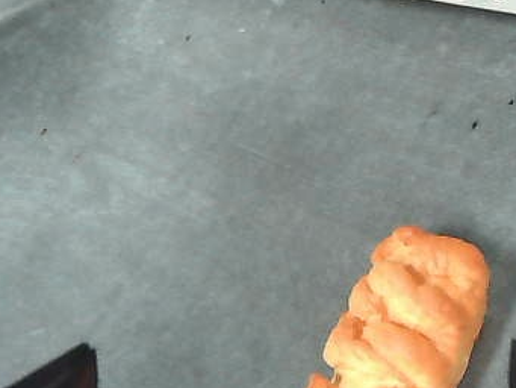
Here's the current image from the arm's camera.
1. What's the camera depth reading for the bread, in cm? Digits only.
28.5
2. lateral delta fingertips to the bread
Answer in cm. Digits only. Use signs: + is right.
+4.0
